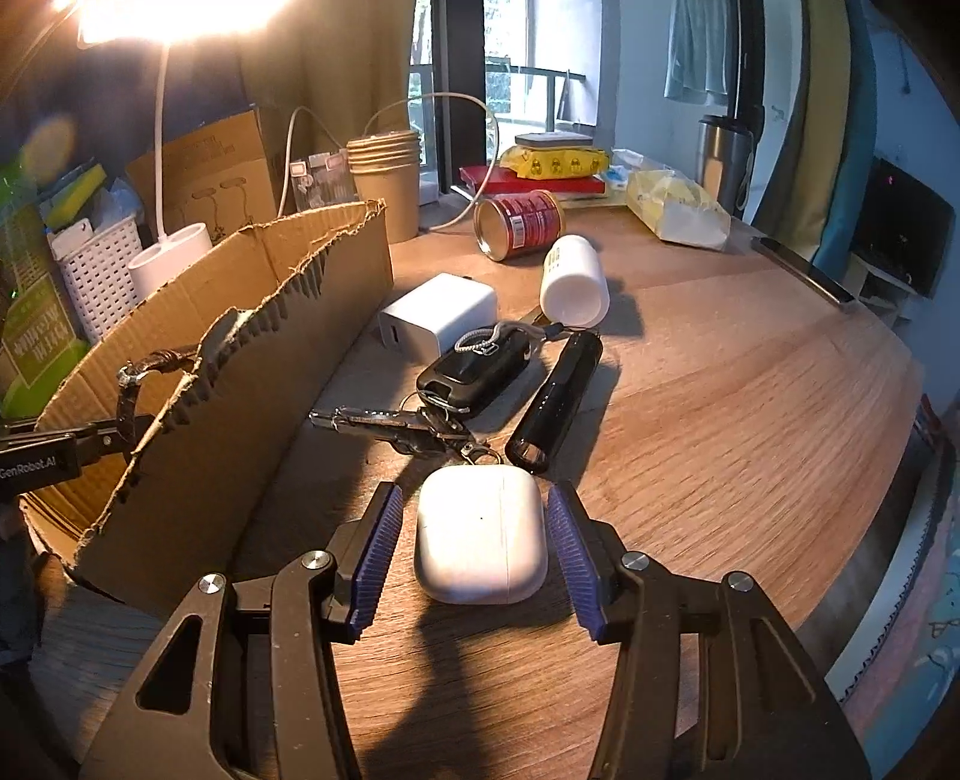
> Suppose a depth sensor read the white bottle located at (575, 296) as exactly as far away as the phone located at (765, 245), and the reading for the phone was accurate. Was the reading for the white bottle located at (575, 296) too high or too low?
too high
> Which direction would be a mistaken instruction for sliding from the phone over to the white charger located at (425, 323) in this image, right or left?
right
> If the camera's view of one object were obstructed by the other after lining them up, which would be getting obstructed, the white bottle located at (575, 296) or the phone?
the phone
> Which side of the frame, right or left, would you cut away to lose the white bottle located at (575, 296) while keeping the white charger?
right
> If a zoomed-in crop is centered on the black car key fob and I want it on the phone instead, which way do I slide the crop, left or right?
right
